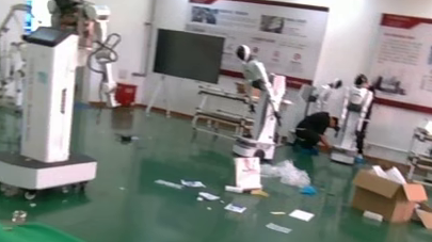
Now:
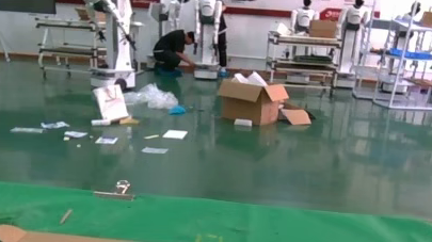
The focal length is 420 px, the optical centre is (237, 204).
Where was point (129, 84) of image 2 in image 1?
[267, 156]
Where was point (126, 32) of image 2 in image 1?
[275, 109]
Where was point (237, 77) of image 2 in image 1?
[375, 169]
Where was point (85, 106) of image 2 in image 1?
[222, 168]
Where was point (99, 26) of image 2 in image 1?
[252, 99]
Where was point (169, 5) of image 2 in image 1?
[319, 89]
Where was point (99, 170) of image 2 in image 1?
[222, 236]
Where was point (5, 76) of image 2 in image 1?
[162, 130]
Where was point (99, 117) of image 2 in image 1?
[233, 184]
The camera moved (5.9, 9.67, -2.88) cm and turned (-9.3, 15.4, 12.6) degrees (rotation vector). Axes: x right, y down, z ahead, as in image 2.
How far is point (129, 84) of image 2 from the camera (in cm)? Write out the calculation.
Match in image 1: (267, 156)
Lens distortion: small
Without the rotation = (267, 156) rotated by (9.3, -15.4, -12.6) degrees = (133, 90)
Parallax in y = 90 − 84 = 6 px, too small to triangulate
Depth by eye ≈ 523.7 cm
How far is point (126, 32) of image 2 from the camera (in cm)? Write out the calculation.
Match in image 1: (275, 109)
Lens distortion: small
Without the rotation = (275, 109) rotated by (9.3, -15.4, -12.6) degrees = (129, 38)
Parallax in y = 38 − 32 = 6 px, too small to triangulate
Depth by eye ≈ 503.1 cm
